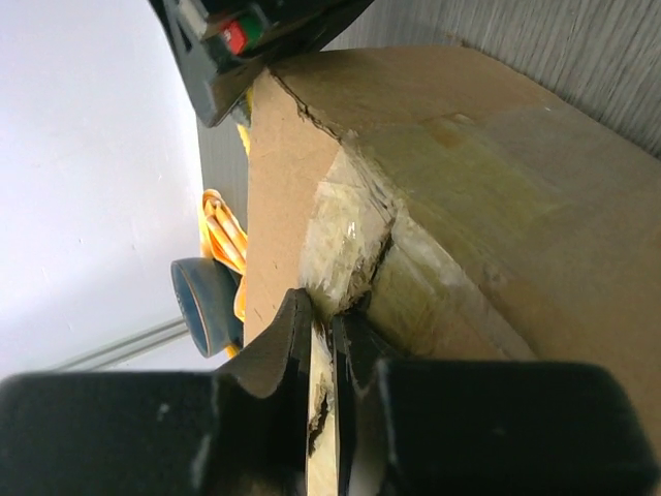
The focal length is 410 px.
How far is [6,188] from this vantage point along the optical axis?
47.5cm

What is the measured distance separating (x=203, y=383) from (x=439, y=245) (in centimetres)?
7.0

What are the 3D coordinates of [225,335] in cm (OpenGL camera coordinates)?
(-13.6, -10.9, -52.2)

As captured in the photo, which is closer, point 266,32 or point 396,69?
point 266,32

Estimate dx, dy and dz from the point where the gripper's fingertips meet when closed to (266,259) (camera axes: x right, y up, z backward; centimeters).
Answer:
(-2.4, 1.4, -2.4)

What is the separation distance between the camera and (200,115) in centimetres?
16.8

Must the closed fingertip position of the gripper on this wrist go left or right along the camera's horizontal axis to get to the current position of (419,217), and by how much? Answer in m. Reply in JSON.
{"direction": "right", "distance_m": 0.025}

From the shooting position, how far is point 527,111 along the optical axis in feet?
0.47

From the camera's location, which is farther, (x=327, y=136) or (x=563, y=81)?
(x=563, y=81)

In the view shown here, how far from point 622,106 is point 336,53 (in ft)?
0.34

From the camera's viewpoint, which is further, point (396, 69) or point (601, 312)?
point (396, 69)

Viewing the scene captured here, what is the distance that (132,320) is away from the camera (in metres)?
0.71

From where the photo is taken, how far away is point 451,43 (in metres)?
0.19

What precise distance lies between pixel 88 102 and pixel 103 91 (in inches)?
0.88

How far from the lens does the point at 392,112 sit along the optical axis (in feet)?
0.42

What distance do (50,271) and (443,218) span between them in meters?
0.64

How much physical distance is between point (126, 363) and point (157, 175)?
359 mm

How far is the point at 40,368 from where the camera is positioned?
26.12 inches

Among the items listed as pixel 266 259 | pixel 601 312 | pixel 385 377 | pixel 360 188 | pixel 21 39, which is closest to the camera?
pixel 385 377

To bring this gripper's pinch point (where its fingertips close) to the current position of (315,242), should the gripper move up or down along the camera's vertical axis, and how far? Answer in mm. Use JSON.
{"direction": "up", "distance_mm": 21}

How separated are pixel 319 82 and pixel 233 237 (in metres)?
0.39

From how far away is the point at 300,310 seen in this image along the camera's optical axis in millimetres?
120

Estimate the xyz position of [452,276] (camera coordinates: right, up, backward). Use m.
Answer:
(0.027, -0.006, -0.092)

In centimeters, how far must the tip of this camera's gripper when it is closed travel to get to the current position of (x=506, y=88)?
10.6

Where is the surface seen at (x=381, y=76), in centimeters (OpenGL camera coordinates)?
(1.8, 6.2, -14.3)

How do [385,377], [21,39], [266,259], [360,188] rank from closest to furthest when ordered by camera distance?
1. [385,377]
2. [360,188]
3. [266,259]
4. [21,39]

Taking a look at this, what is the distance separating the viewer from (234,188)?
48.2 centimetres
